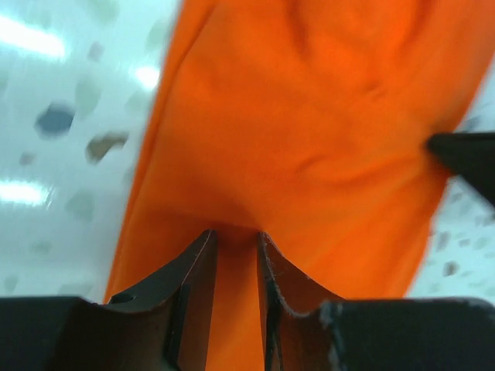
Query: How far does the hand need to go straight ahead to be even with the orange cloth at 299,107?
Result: Estimated 6.2cm.
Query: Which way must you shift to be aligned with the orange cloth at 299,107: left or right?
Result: I'd say right.
